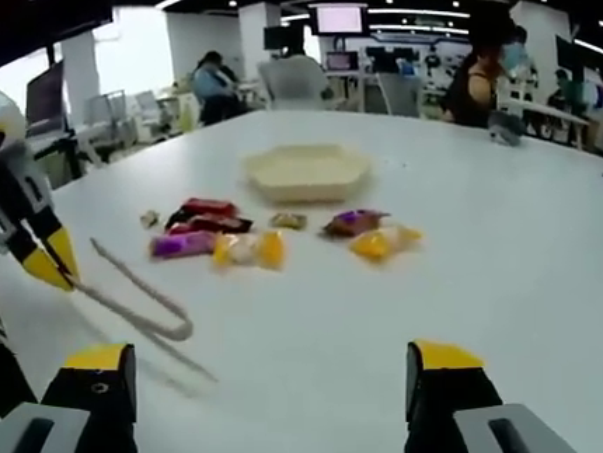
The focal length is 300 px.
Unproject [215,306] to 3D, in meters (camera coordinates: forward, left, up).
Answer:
(0.246, 0.074, -0.071)

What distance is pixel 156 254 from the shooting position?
302mm

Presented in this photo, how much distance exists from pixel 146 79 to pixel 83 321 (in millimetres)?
5560

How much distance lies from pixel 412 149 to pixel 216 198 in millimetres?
452

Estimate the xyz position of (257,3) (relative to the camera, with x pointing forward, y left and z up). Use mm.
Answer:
(4918, 816, 4694)

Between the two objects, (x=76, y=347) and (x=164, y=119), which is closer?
(x=76, y=347)

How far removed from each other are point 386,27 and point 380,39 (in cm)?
33.4

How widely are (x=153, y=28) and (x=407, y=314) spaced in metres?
6.049

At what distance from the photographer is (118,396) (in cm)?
6.0

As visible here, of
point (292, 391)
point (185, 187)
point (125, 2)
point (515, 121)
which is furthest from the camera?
point (125, 2)

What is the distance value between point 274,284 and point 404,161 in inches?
16.20

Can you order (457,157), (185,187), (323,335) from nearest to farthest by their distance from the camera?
(323,335)
(185,187)
(457,157)

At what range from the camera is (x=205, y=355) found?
0.200 m

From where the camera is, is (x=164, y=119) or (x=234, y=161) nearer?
(x=234, y=161)

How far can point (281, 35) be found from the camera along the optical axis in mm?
3415

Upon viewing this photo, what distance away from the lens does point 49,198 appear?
0.597ft

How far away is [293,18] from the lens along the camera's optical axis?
5.367 meters

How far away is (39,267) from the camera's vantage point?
0.164 metres

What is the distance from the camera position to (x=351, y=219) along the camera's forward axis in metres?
0.332

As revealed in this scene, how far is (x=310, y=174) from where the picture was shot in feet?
1.626

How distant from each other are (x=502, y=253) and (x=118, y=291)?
42.1 cm

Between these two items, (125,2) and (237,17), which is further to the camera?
(237,17)

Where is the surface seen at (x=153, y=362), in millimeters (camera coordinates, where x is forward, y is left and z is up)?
(190, 110, -107)
